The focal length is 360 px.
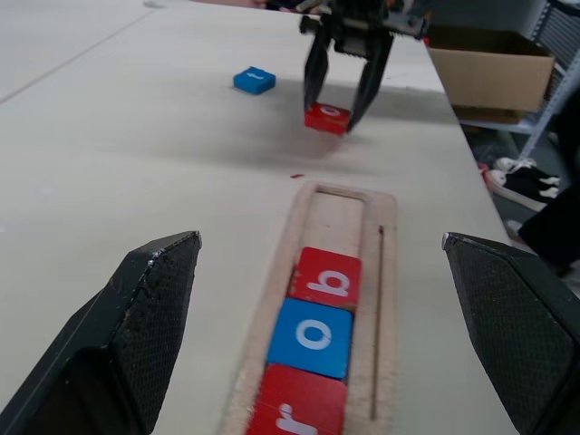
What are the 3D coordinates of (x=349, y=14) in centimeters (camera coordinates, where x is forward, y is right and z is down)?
(25.2, 4.3, -14.7)

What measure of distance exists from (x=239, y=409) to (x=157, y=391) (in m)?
0.07

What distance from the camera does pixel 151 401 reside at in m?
0.07

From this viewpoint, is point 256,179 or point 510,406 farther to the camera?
point 256,179

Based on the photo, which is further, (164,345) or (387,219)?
(387,219)

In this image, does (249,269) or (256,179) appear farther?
(256,179)

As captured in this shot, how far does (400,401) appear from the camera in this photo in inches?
5.49

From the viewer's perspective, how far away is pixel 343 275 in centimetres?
17.2

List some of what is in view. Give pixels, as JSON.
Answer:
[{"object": "cardboard box", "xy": [488, 68]}]

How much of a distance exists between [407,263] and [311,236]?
54mm

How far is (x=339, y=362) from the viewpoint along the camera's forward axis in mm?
141

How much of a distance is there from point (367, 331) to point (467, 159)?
0.628 feet

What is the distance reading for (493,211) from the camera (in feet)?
0.78

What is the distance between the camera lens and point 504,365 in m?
0.07

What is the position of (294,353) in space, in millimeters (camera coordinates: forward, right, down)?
(142, 2, 53)

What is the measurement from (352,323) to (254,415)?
0.188ft

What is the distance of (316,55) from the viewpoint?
0.910 feet

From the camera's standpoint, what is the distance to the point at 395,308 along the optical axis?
17.0cm
